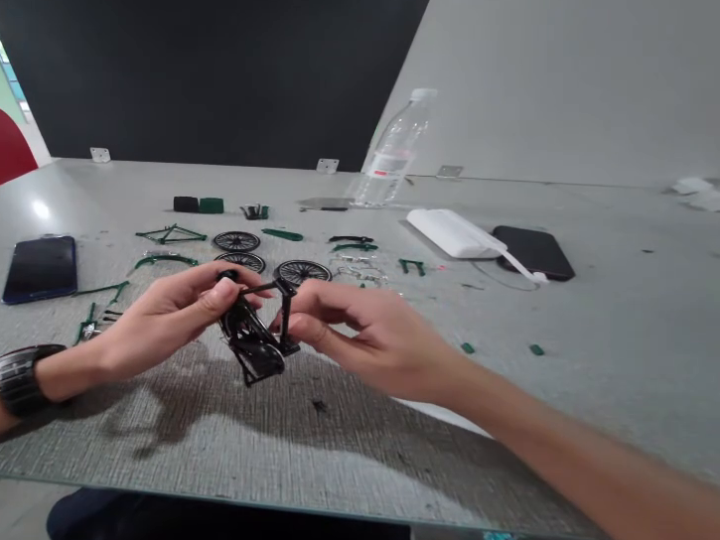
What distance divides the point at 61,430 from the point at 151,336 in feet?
0.409

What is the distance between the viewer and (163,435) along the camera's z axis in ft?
0.571

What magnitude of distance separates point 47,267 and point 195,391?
10.83 inches

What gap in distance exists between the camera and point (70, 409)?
15.7 centimetres

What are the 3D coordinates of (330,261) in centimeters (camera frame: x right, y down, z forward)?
(-4.0, -1.5, 43.2)

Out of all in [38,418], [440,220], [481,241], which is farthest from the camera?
[440,220]

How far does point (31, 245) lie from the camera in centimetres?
27.8

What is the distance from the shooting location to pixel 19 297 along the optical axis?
0.213m

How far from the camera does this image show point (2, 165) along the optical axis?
861 mm

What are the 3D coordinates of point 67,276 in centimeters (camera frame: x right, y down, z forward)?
(-32.1, 0.6, 25.8)

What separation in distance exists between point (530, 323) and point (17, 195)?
0.814m

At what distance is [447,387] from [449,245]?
1.141 feet

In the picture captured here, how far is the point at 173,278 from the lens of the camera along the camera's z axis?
17.2cm

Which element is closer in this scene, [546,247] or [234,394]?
[234,394]

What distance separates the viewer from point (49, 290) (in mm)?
234

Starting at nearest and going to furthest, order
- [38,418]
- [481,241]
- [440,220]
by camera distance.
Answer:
[38,418] → [481,241] → [440,220]

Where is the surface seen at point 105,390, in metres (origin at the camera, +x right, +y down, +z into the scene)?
(-0.186, 0.125, 0.179)

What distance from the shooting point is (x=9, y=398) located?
113 mm

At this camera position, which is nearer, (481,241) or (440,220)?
(481,241)

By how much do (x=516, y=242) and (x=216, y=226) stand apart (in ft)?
1.441

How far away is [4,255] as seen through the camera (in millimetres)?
254

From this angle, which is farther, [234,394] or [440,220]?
[440,220]

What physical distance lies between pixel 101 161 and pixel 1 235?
1.532 ft
